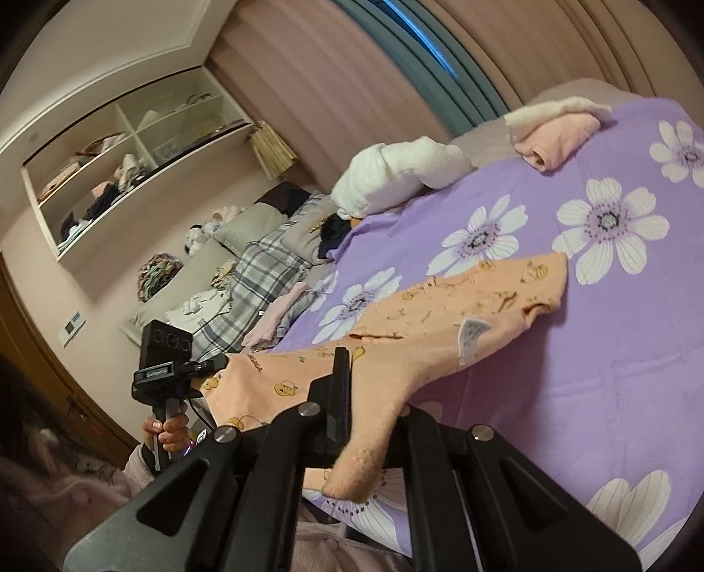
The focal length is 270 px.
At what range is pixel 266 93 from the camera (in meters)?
1.502

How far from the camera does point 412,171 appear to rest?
0.677m

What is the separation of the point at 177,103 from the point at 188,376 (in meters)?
2.273

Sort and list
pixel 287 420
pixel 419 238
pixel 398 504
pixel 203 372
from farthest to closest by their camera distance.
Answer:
pixel 419 238
pixel 203 372
pixel 398 504
pixel 287 420

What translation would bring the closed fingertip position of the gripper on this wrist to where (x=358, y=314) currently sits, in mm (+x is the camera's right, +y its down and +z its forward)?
(12, 29, 518)

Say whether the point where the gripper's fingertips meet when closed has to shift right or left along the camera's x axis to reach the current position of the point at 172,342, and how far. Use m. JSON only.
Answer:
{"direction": "left", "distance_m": 0.268}

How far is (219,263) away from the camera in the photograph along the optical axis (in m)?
1.387

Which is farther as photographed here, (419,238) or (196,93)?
(196,93)

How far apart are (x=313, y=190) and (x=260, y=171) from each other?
46.6 cm

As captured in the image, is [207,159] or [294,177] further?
[294,177]

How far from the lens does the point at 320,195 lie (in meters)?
1.658

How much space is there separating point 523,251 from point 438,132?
120.5 cm

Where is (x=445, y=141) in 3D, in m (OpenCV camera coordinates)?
(0.520, -0.825, 1.301)

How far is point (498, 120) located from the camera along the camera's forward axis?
93.2 centimetres

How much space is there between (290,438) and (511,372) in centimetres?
28.3

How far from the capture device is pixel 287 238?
1.319m

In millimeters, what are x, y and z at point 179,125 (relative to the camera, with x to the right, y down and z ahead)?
(-1266, -1185, 1406)

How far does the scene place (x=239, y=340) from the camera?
102.7 cm

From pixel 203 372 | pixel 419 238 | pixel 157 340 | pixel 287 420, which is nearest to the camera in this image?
pixel 287 420

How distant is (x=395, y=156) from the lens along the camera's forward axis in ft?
2.305

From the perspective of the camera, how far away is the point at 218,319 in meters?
1.053

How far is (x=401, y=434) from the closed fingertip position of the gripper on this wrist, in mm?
55

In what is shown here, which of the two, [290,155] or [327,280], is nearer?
[327,280]

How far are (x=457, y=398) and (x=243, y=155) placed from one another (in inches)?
85.95

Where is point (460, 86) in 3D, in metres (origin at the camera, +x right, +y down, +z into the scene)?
(0.547, -1.026, 1.013)

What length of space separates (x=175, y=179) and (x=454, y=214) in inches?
67.58

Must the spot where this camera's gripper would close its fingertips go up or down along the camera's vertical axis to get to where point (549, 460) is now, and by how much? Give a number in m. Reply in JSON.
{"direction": "down", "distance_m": 0.118}
